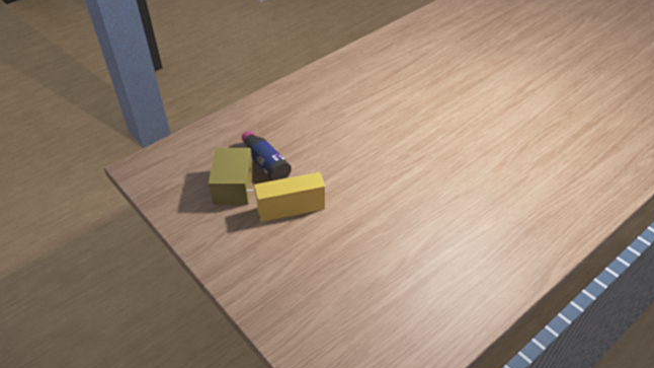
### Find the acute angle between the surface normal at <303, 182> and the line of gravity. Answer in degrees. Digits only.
0

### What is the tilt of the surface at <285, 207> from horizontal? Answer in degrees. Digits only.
90

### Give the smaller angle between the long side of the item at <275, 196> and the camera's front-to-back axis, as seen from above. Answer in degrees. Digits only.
75

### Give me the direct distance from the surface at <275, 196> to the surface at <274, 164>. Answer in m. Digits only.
0.107

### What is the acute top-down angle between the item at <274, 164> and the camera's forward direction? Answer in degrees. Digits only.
36

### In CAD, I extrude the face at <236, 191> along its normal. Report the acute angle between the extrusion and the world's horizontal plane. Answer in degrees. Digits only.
0

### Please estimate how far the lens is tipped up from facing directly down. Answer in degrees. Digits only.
44

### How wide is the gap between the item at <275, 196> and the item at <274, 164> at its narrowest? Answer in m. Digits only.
0.050

